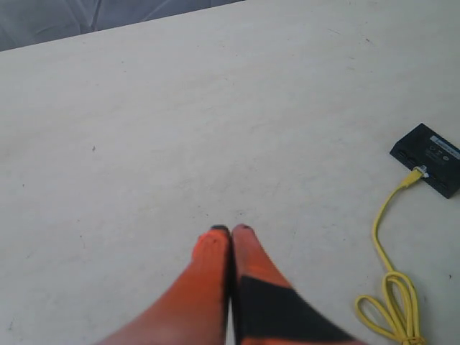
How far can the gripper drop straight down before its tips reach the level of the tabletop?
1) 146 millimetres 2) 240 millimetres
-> 2
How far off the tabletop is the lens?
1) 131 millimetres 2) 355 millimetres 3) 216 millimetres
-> 2
